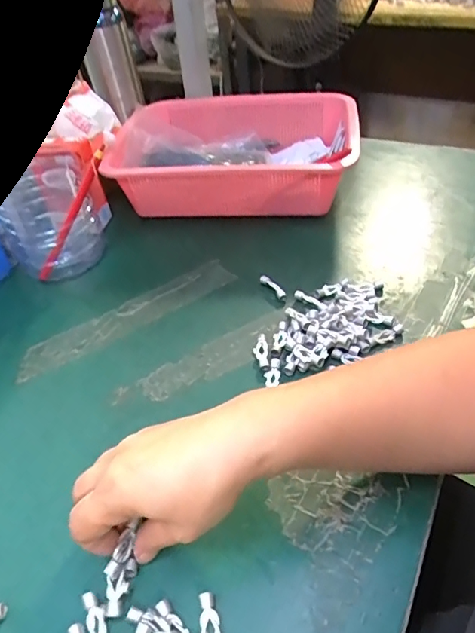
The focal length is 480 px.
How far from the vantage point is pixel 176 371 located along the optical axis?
1.383ft

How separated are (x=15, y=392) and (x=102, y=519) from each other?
0.661 ft

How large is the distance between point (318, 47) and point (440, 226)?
1.530 ft

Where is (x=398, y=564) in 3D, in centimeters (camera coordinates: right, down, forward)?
(9.7, 15.0, 29.1)

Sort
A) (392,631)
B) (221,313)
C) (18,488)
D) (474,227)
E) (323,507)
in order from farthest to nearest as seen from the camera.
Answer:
(474,227) > (221,313) > (18,488) > (323,507) > (392,631)

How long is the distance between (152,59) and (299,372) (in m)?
1.726

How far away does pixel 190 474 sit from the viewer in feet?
0.837

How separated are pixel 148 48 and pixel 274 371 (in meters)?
1.689

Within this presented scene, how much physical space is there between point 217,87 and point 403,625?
1714mm

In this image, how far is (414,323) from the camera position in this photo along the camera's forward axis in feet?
1.440

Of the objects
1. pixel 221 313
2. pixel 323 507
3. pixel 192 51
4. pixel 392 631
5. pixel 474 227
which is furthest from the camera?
pixel 192 51

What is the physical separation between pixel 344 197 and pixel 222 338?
0.268 meters

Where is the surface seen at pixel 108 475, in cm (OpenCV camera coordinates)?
(-7.2, 8.8, 26.7)

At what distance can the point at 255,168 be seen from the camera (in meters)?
0.506

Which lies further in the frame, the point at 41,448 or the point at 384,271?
the point at 384,271

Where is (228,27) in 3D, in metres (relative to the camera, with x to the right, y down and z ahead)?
(-0.028, -0.873, 1.451)

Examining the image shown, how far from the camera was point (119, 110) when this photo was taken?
67.7 cm

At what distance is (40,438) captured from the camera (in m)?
0.385

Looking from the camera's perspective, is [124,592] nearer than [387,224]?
Yes

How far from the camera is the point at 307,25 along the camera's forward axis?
32.42 inches

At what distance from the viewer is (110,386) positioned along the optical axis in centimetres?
41.6

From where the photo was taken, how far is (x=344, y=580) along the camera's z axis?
287 millimetres

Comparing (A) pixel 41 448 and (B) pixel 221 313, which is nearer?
(A) pixel 41 448
